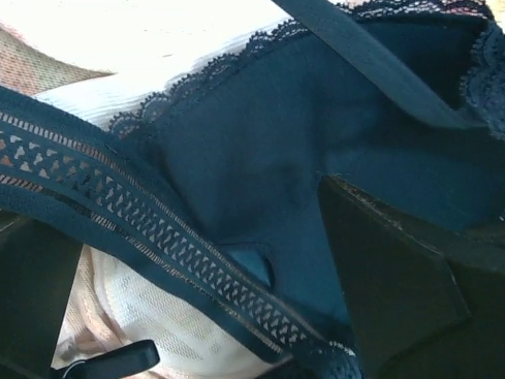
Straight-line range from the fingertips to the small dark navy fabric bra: 3.1cm.
